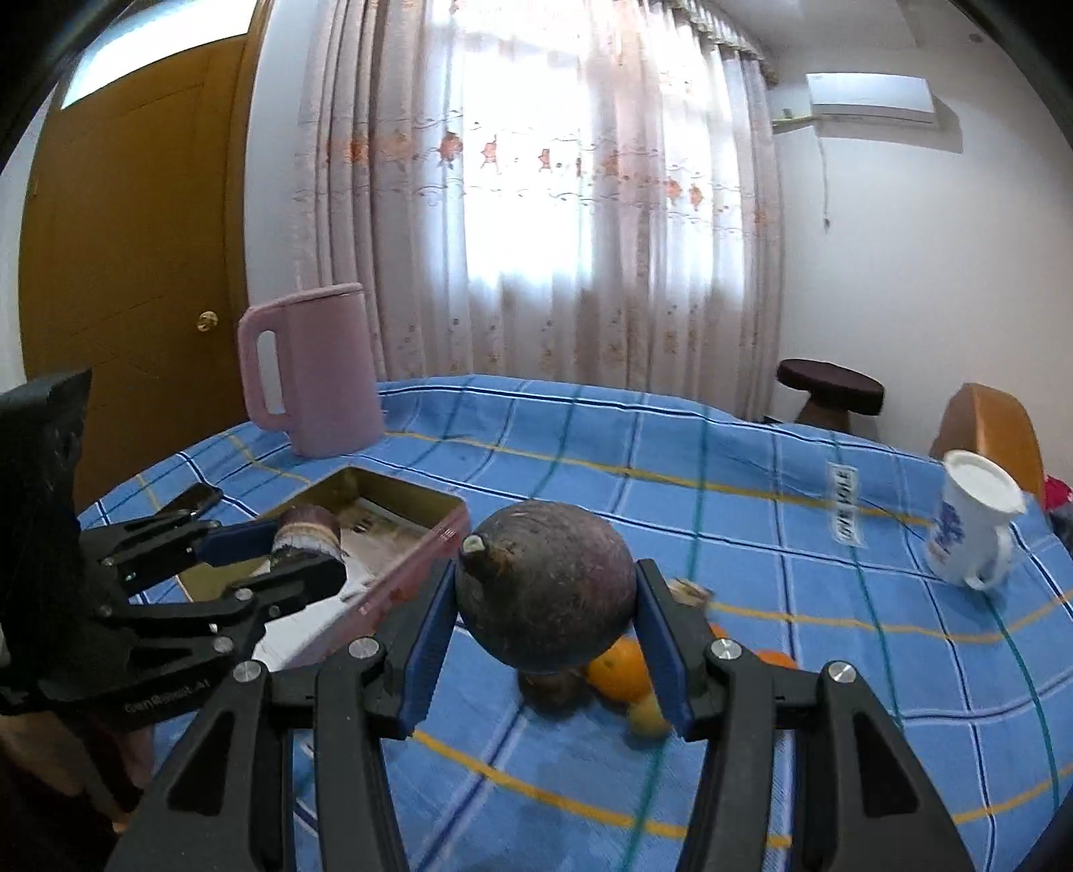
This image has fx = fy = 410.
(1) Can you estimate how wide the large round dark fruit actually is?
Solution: about 0.046 m
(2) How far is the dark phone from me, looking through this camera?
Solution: about 0.359 m
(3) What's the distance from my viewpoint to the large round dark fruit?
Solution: about 0.091 m
